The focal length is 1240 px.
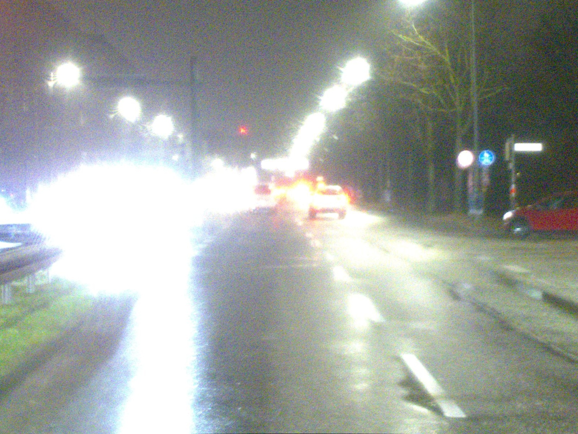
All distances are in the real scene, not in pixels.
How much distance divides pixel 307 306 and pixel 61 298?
11.4 ft

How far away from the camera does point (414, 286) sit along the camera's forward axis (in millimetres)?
18968

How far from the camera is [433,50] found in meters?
58.2

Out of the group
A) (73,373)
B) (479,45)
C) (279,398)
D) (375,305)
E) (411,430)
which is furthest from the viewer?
(479,45)

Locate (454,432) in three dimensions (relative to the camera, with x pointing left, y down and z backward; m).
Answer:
(-1.08, 1.38, -8.04)

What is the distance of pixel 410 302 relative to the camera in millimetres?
16704

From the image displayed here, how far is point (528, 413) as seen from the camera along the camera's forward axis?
8.67 metres

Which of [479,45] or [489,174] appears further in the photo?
[479,45]

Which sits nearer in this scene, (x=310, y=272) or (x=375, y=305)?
(x=375, y=305)

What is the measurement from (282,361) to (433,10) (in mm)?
46709

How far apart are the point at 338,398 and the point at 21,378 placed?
2457 mm

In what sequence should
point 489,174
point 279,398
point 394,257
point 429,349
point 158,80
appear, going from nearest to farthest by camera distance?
1. point 279,398
2. point 429,349
3. point 394,257
4. point 158,80
5. point 489,174

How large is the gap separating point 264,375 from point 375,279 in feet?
34.5

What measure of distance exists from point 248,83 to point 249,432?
3470 cm

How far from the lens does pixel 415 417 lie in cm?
852

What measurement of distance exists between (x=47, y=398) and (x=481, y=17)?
1922 inches

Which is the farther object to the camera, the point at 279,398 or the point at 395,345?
the point at 395,345

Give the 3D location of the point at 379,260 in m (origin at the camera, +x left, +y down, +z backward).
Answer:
(-1.85, 0.88, -25.19)

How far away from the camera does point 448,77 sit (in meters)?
61.3

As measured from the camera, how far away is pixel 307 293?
60.2 ft

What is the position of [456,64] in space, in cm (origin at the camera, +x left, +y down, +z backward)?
(-787, -709, -5806)

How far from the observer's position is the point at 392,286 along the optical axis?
19.3m

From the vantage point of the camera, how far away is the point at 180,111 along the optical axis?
42.0 metres
